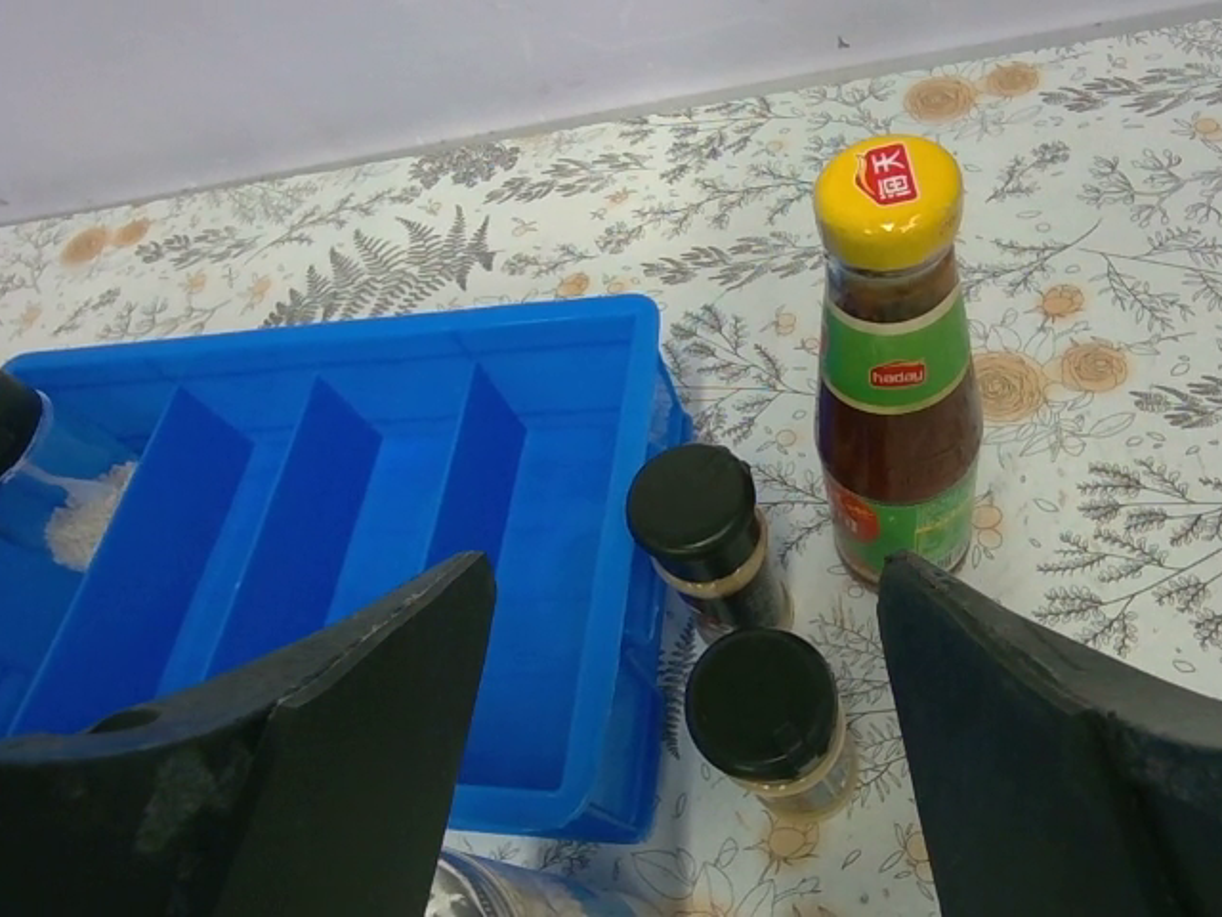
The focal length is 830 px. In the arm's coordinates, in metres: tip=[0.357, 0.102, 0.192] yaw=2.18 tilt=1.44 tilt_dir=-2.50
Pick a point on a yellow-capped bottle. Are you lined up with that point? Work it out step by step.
Yellow-capped bottle: at (900, 402)
Spot straight below the gripper: (762, 700)
Offset right in the picture ≈ 0.046 m
Offset up in the picture ≈ 0.070 m
Picture right, in the arm's axes = (cos(yaw), sin(yaw)) = (cos(2.18), sin(2.18)) = (-0.572, 0.820)
Picture up, in the arm's axes = (-sin(yaw), cos(yaw)) = (-0.820, -0.572)
Move = offset right · picture right + offset up · picture up = 0.046 · (-0.572, 0.820) + 0.070 · (-0.820, -0.572) = (-0.084, -0.002) m
Goal = tip + move = (0.357, 0.102) + (-0.084, -0.002) = (0.273, 0.100) m
Distance to move = √((-0.084)² + (-0.002)²) = 0.084 m
Lined up (within 0.02 m)? 0.084 ≥ 0.02, so no
